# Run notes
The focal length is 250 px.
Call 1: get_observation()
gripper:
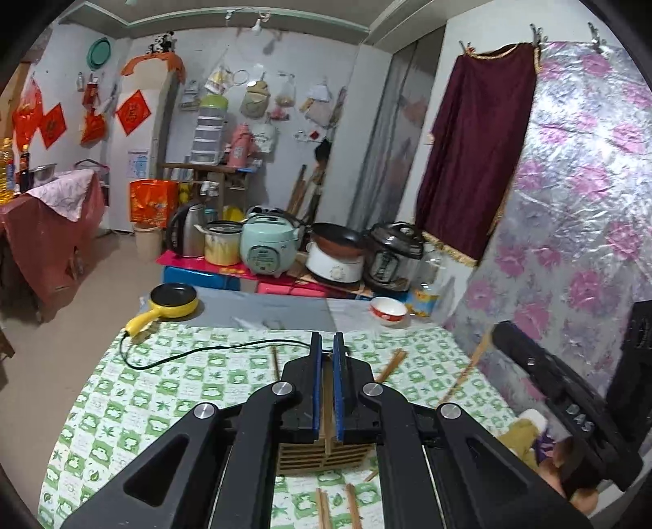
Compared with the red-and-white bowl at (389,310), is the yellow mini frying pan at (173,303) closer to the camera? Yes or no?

yes

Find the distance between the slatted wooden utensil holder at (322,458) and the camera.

about 286 mm

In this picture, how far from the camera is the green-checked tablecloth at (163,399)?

about 346 mm

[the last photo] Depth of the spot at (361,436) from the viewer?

about 65 mm

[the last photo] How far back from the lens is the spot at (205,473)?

about 46 mm

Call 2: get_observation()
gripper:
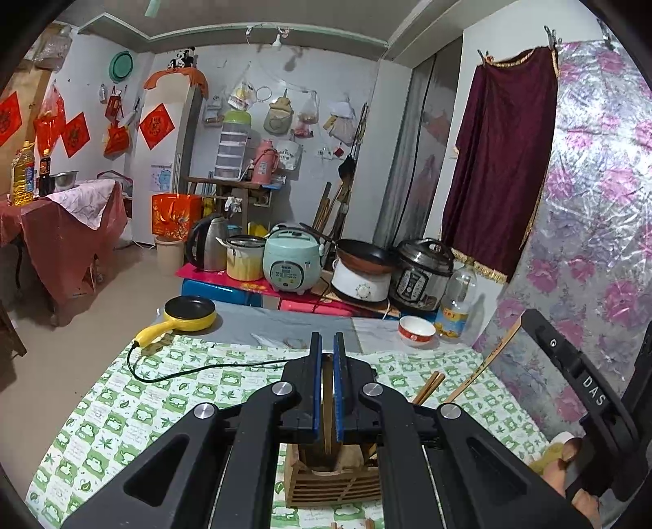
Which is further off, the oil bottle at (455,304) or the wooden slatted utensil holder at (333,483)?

the oil bottle

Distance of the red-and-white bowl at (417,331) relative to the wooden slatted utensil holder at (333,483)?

about 576 mm

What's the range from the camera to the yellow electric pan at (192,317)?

about 576 mm

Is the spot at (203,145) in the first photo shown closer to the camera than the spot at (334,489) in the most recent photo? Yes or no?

no

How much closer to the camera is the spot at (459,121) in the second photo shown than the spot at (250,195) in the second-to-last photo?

1295 mm

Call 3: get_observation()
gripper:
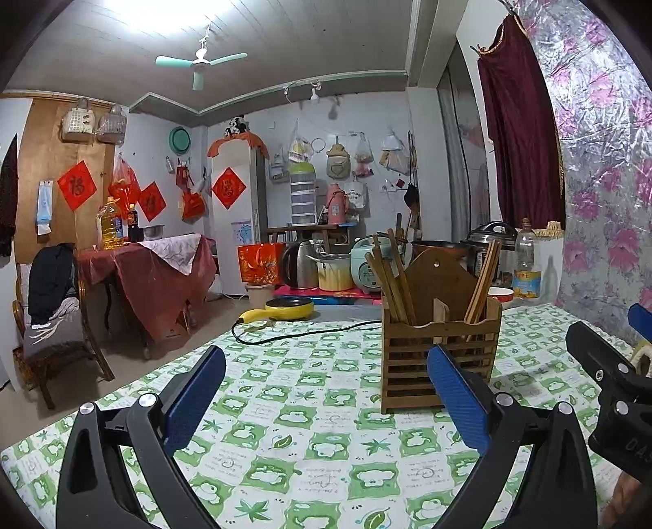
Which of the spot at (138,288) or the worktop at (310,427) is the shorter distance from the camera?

the worktop at (310,427)

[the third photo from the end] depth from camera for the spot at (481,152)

about 734 mm

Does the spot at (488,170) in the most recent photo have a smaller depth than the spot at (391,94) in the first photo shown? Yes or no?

yes

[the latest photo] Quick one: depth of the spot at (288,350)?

about 476 mm

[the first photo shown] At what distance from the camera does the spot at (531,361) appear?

about 115 mm

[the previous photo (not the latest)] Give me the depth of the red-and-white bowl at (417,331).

about 717 mm

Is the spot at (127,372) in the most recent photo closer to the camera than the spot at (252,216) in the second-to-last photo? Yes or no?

yes

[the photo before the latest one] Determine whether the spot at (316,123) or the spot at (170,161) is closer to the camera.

the spot at (170,161)

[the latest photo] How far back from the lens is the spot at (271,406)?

about 289 mm

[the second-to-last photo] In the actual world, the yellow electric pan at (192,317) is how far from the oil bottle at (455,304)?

about 788 mm

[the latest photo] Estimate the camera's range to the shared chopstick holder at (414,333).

about 258 mm

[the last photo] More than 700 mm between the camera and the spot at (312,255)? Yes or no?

yes

